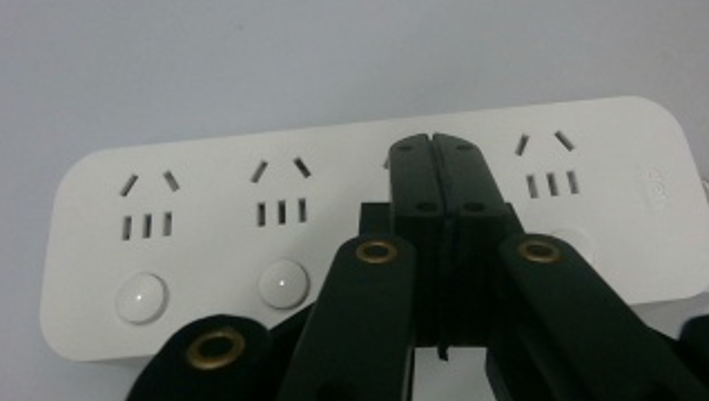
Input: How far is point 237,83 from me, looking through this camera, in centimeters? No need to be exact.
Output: Point 237,83 sits 21 cm from the camera.
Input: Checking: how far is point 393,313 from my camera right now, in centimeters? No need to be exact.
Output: Along the camera's viewing axis, point 393,313 is 6 cm out.
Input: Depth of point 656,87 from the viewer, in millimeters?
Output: In camera coordinates, point 656,87 has a depth of 184 mm.
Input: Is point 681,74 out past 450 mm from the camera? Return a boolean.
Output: false
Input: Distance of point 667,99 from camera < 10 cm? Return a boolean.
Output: false
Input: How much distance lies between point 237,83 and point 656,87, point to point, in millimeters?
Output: Taking depth into account, point 237,83 and point 656,87 are 172 mm apart.
